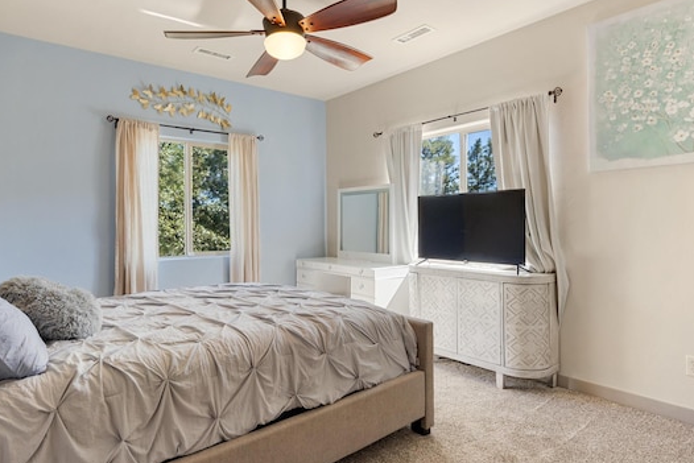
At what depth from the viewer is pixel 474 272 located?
11.1ft

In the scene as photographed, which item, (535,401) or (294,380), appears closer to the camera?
(294,380)

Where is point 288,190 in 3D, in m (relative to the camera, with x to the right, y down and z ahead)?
(-0.72, -0.50, 5.06)

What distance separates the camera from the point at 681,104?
8.79 ft

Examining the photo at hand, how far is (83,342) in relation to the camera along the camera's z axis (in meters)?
1.71

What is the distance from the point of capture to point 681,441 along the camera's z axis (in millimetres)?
2474

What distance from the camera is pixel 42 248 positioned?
136 inches

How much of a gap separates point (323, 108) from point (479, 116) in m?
2.31

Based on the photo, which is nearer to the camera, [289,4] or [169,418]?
[169,418]

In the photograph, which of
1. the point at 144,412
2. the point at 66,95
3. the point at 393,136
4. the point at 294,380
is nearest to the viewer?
the point at 144,412

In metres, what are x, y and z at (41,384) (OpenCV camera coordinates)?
(-1.01, 0.51, 1.33)

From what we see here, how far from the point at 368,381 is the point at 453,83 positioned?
9.53 feet

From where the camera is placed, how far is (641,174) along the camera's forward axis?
2.86 metres

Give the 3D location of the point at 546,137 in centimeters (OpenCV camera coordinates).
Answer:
(151, -71, 325)

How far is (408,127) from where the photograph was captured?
4.30 metres

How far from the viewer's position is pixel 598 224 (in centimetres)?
307

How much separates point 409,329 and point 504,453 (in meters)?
0.79

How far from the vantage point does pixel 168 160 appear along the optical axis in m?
4.25

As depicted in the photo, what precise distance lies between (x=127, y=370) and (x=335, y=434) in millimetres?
1030

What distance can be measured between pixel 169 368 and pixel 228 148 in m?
3.35

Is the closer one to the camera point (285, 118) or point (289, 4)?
point (289, 4)

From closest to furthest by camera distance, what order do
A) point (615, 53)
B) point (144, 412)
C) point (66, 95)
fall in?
point (144, 412) → point (615, 53) → point (66, 95)

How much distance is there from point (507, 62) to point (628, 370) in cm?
248
